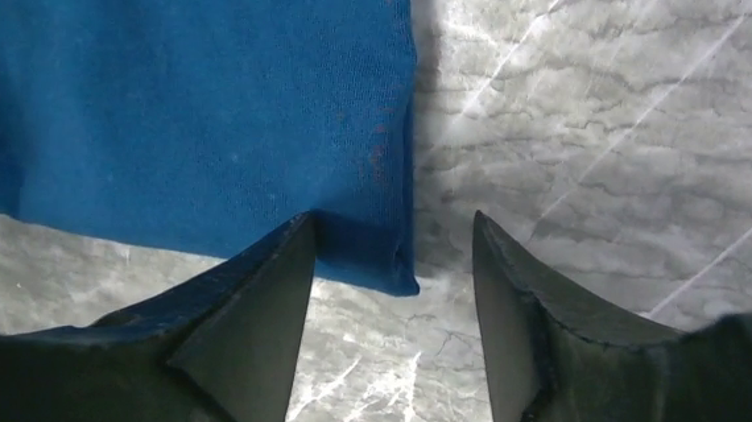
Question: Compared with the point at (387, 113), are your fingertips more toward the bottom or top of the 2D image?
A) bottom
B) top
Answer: A

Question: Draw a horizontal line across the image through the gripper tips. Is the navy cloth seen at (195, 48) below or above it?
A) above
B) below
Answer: A

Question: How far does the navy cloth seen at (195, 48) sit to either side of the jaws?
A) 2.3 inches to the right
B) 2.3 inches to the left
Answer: B

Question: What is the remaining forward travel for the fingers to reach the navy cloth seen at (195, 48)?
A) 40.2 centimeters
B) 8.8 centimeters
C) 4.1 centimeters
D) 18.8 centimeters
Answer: C

